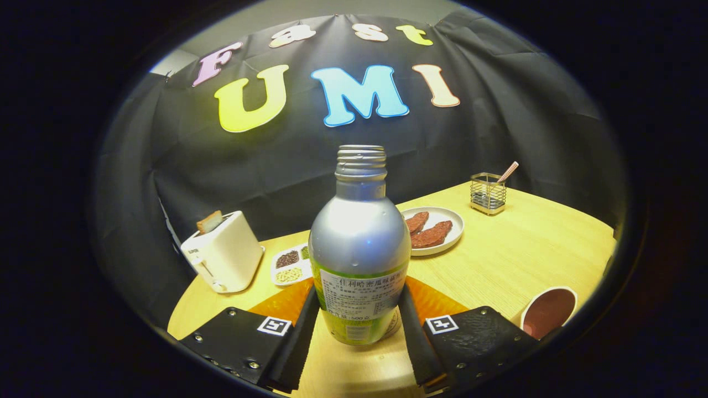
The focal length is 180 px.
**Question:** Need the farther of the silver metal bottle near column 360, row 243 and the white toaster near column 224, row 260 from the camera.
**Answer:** The white toaster

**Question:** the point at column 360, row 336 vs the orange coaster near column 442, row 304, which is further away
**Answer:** The point at column 360, row 336

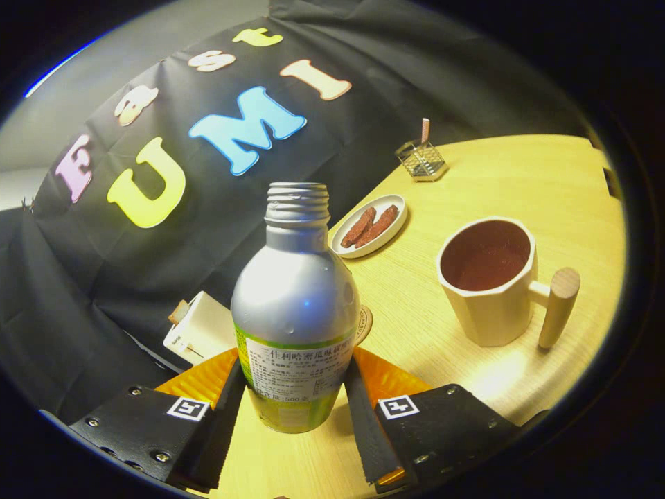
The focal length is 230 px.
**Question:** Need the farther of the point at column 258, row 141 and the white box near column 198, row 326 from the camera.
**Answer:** The point at column 258, row 141

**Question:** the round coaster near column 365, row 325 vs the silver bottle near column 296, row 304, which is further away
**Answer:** The round coaster

